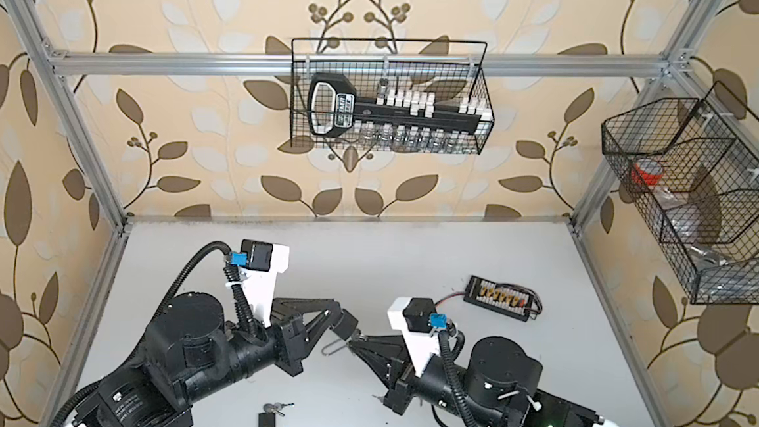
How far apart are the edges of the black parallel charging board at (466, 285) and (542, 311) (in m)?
0.17
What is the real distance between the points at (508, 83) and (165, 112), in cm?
72.1
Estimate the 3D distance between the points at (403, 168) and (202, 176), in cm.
48.1
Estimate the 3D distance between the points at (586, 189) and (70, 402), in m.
1.20
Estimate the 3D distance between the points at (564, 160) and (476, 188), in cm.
20.1
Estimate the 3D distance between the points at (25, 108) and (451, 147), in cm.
80.1
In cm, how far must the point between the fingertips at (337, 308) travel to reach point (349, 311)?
1.9
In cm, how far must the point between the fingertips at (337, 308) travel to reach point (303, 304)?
5.3
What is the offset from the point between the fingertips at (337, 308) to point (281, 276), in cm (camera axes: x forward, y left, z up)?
-6.2, 6.4, 4.0
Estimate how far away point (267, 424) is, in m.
0.89
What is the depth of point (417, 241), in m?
1.23
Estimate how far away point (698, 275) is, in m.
0.65
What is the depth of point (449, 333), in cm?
54.1
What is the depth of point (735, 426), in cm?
80.4
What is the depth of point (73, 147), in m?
1.07
